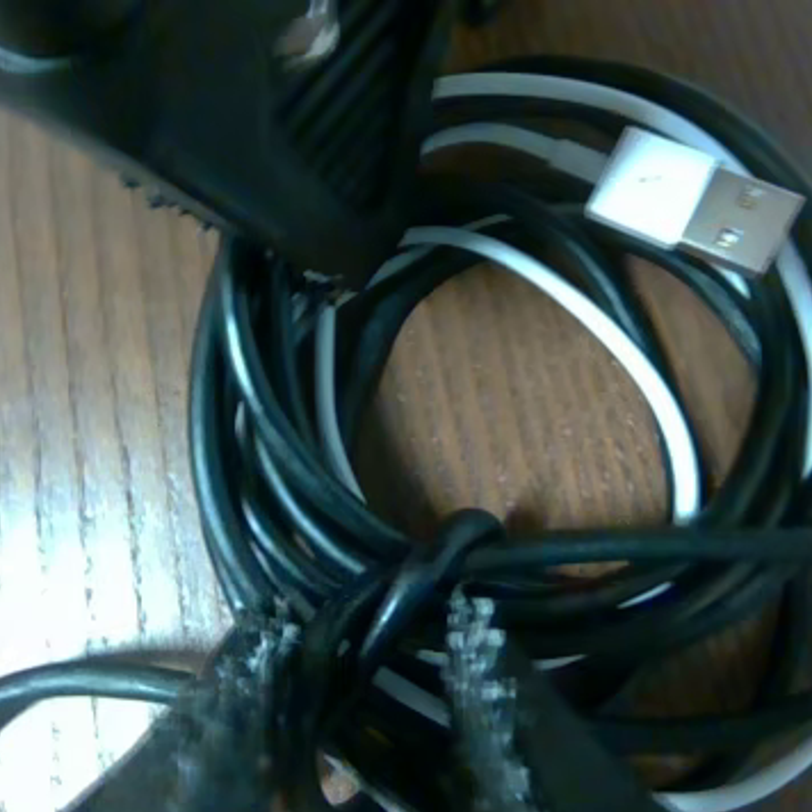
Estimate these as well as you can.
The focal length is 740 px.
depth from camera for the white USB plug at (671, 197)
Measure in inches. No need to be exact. 4
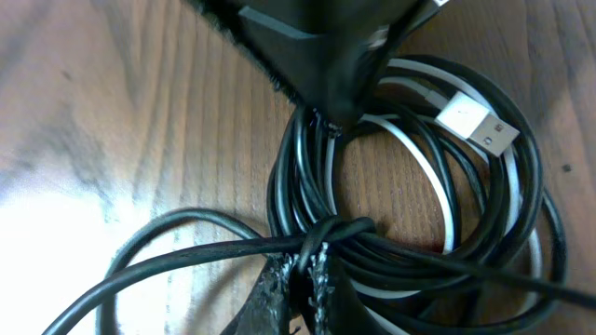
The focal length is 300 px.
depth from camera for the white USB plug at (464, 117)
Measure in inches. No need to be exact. 4
